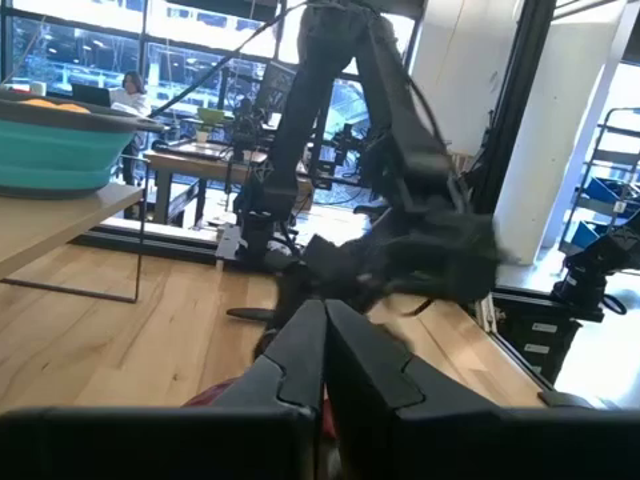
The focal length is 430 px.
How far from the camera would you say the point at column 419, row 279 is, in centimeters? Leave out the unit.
39.5
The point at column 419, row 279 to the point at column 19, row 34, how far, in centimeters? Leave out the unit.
439.2
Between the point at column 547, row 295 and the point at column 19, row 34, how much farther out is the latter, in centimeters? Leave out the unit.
259.9
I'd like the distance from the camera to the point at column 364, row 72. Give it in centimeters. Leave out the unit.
49.0
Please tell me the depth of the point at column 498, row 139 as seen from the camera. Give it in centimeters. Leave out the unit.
71.8
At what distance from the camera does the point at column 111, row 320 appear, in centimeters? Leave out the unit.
48.1
